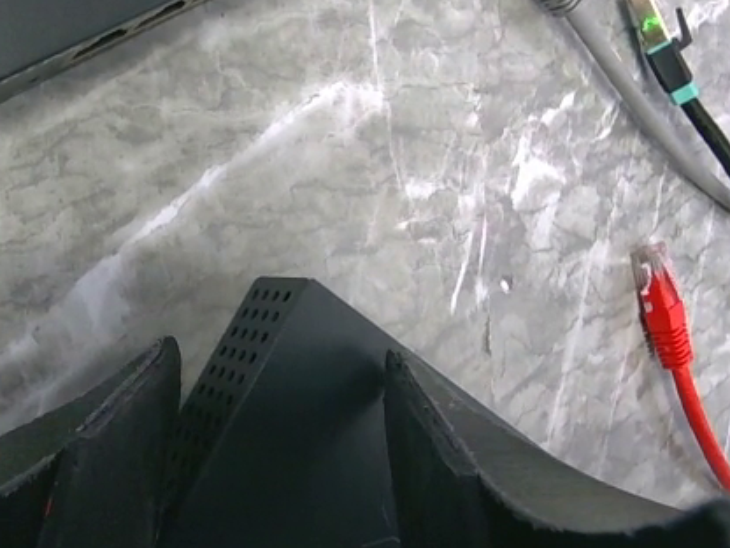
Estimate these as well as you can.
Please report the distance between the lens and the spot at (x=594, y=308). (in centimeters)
23.6 centimeters
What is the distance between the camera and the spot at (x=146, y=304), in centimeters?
14.8 centimeters
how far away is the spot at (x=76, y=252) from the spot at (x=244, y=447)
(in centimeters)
5.4 centimeters
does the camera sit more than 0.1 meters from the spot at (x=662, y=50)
yes
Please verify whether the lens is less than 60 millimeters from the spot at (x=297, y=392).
no
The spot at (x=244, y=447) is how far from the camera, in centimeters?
13.5 centimeters
